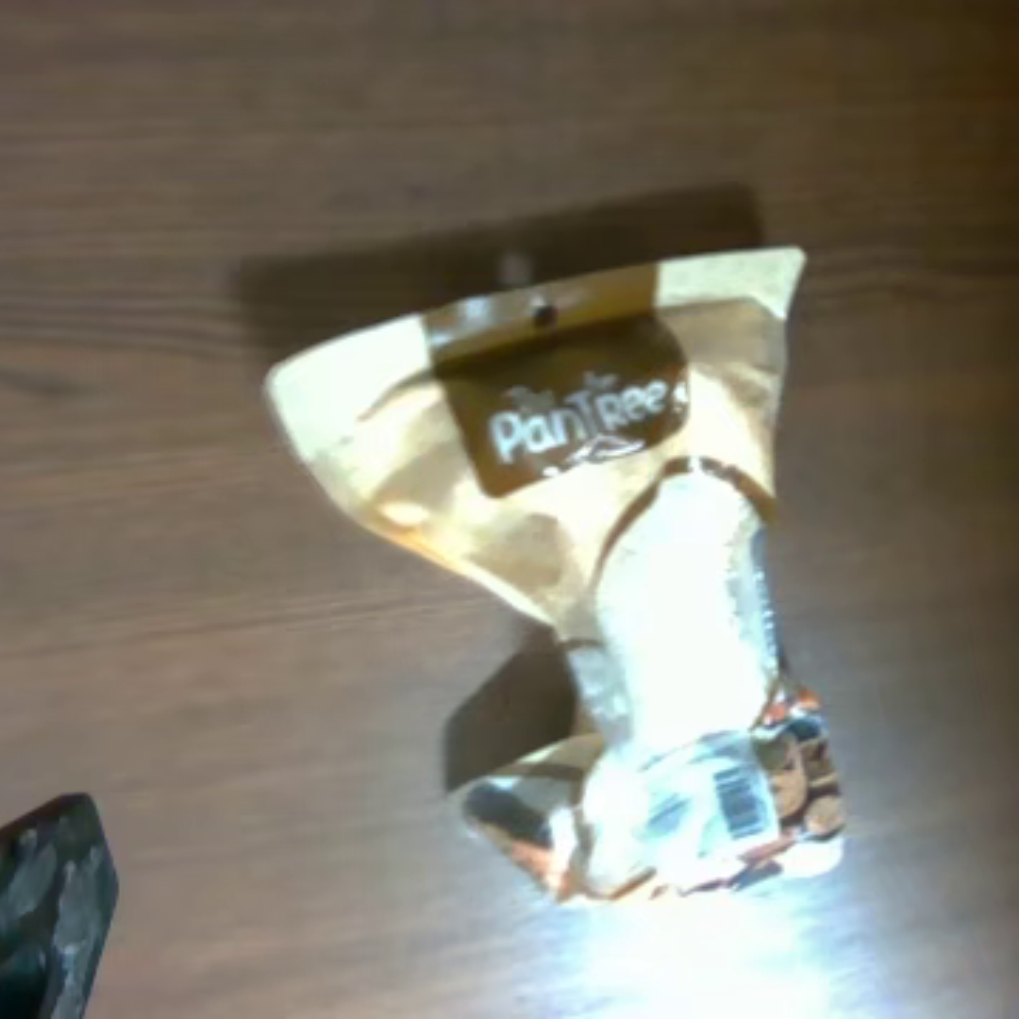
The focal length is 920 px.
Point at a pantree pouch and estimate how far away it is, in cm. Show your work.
Location: (530, 425)
Endpoints: (531, 286), (600, 899)
Apparent size = sqrt((600 - 531)^2 + (899 - 286)^2) = 617 px
Actual size: about 18.5 cm
Distance from the camera = focal length * actual size / apparent size = 920 * 18.5 / 617 = 27.6 cm
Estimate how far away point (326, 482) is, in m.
0.251
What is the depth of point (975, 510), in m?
0.329
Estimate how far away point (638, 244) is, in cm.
28.6
